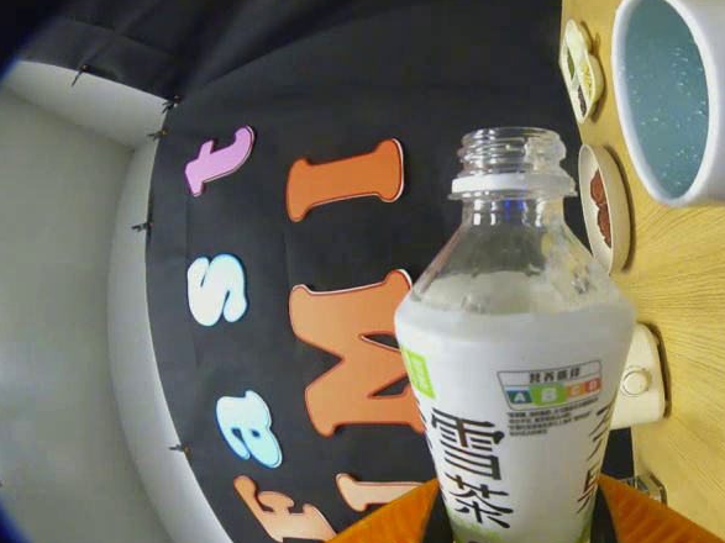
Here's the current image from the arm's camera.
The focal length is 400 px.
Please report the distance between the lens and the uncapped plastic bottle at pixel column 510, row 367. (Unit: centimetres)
around 7.0 centimetres
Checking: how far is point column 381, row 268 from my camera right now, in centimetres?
around 81.3 centimetres
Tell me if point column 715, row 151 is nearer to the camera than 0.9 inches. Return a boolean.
false
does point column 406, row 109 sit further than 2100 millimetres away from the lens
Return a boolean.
false
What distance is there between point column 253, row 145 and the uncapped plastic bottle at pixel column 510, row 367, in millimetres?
around 1154 millimetres
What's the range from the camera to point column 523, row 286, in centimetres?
around 7.5 centimetres
